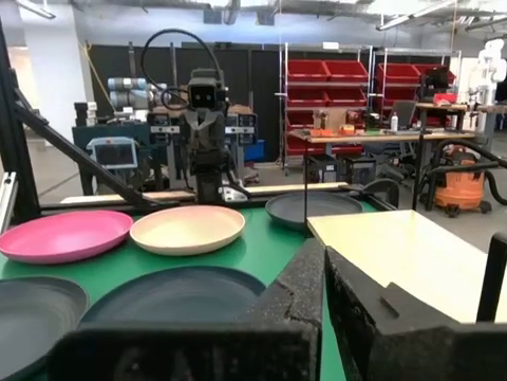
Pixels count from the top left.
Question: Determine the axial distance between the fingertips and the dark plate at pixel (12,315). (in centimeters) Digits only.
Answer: 19.8

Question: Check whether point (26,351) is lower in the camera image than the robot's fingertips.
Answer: yes

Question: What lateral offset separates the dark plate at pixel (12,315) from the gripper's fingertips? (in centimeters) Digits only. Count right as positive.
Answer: -30.5

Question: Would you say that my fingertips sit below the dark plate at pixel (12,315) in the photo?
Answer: no

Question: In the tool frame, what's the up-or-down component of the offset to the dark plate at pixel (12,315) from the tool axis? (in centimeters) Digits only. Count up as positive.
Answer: -19.7

